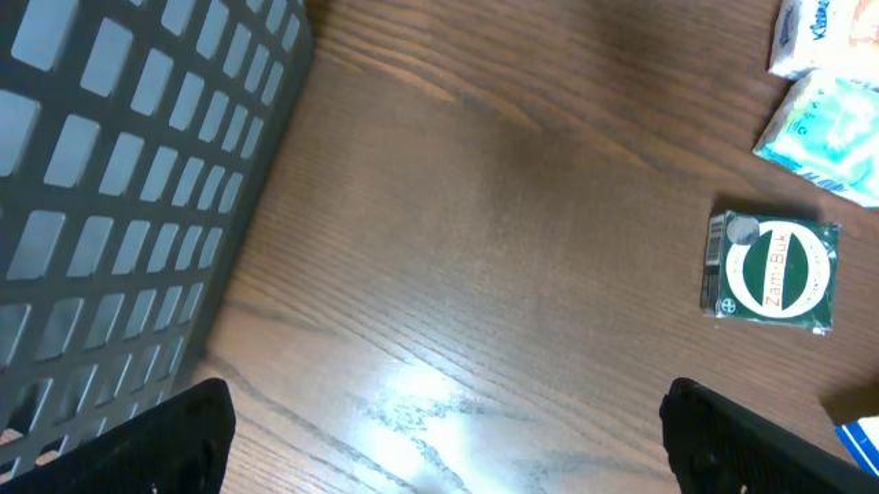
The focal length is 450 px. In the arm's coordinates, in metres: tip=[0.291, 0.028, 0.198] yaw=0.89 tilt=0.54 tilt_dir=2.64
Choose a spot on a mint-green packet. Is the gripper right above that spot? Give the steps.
Mint-green packet: at (819, 139)
Spot straight below the gripper: (473, 322)
Error right in the picture: about 0.199 m
Error up in the picture: about 0.111 m
Picture right, in the arm's axes = (cos(yaw), sin(yaw)) = (cos(0.89), sin(0.89)) = (0.629, 0.777)
Picture up, in the arm's axes = (-sin(yaw), cos(yaw)) = (-0.777, 0.629)
Move = error right * picture right + error up * picture up = 0.199 * (0.629, 0.777) + 0.111 * (-0.777, 0.629) = (0.039, 0.224) m
New position = tip + move = (0.291, 0.028) + (0.039, 0.224) = (0.330, 0.252) m
Length of the move = sqrt(0.039^2 + 0.224^2) = 0.227 m
Lined up (within 0.02 m)? 0.227 >= 0.02, so no
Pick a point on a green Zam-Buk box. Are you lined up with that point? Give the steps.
Green Zam-Buk box: at (771, 254)
Spot straight below the gripper: (473, 322)
Error right in the picture: about 0.173 m
Error up in the picture: about 0.045 m
Picture right, in the arm's axes = (cos(yaw), sin(yaw)) = (cos(0.89), sin(0.89)) = (0.629, 0.777)
Picture up, in the arm's axes = (-sin(yaw), cos(yaw)) = (-0.777, 0.629)
Move = error right * picture right + error up * picture up = 0.173 * (0.629, 0.777) + 0.045 * (-0.777, 0.629) = (0.074, 0.163) m
New position = tip + move = (0.291, 0.028) + (0.074, 0.163) = (0.365, 0.191) m
Length of the move = sqrt(0.074^2 + 0.163^2) = 0.179 m
Lined up (within 0.02 m)? 0.179 >= 0.02, so no
